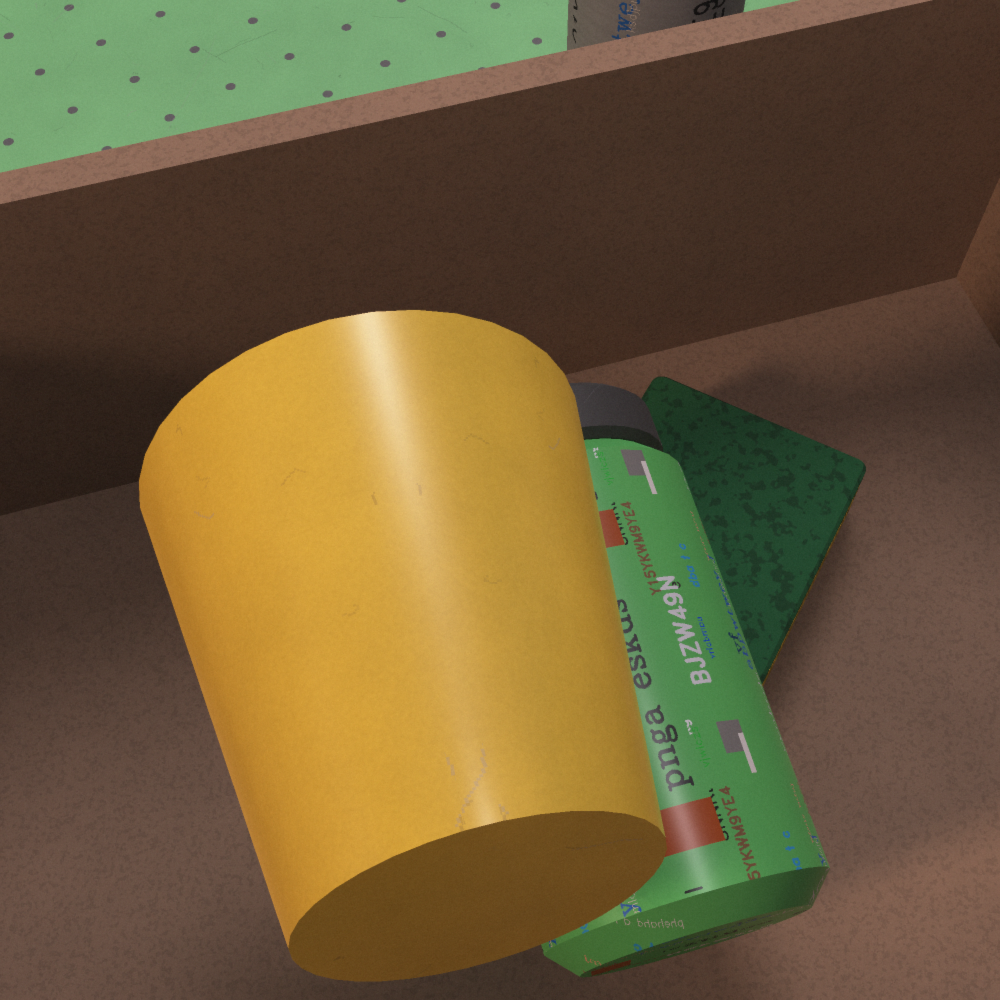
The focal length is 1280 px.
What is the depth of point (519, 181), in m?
0.323
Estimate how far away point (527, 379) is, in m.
0.224
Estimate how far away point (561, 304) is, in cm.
37.0
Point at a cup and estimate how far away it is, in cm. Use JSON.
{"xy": [407, 640], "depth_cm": 18.7}
